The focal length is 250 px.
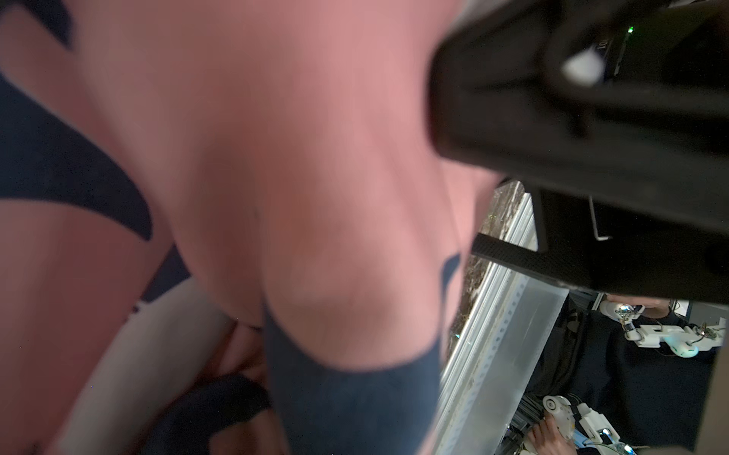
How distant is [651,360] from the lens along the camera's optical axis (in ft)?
2.59

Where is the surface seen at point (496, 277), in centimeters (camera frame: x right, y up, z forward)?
(12.7, -4.4, 23.4)

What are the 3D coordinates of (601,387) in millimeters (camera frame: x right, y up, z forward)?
(816, -506, 854)

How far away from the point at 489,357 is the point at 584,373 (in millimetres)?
914

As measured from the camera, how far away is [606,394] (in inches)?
33.35

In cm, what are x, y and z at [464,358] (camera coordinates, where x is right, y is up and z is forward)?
(9.9, -11.6, 23.8)

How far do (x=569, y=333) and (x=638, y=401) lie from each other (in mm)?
249

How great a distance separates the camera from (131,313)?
6.3cm

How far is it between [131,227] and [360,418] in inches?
2.45

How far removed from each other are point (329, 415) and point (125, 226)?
0.06 m

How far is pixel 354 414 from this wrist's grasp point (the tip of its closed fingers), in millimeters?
50

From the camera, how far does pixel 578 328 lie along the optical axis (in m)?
0.85

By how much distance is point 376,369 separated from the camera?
48 mm

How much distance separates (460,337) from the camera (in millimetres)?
217

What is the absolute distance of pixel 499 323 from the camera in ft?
0.92

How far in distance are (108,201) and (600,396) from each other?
1302 mm

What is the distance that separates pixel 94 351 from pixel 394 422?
7.1cm

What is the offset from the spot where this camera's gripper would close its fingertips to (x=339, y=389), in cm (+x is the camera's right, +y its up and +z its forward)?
(-0.4, 2.1, -4.7)

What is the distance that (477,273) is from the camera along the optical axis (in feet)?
0.66

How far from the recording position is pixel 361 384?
4.8 cm
